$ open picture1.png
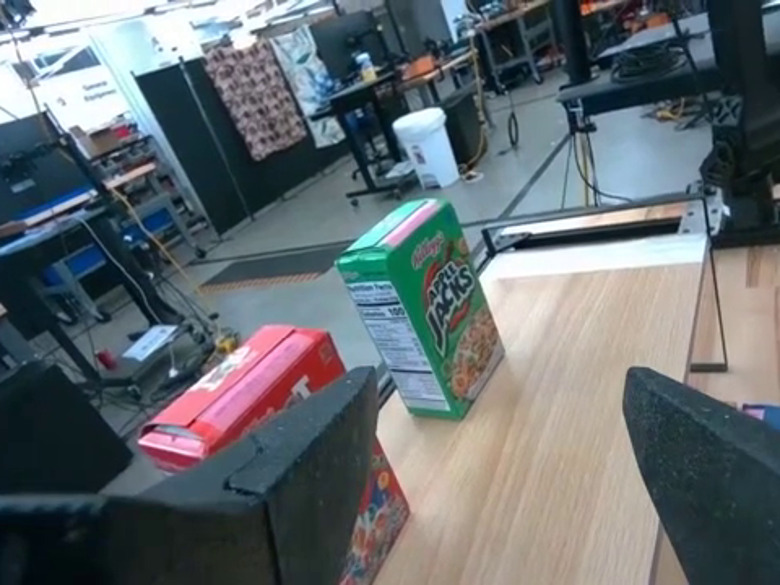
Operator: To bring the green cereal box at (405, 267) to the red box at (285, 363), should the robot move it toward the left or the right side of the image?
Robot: left
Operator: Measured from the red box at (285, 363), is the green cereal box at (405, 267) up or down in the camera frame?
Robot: up
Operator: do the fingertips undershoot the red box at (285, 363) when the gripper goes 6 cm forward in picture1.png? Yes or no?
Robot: yes
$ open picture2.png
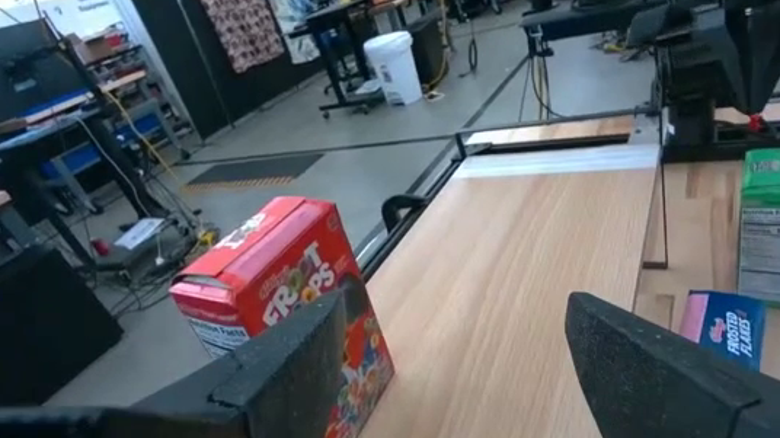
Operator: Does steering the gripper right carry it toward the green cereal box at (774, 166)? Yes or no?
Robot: yes
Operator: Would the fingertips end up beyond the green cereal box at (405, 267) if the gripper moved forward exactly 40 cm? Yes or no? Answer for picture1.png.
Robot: yes
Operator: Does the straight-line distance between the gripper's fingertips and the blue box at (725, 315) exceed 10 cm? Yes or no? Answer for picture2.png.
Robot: yes
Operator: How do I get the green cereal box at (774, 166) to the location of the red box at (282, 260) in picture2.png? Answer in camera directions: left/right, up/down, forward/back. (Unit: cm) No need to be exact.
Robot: 35 to the left, 6 down, 18 back
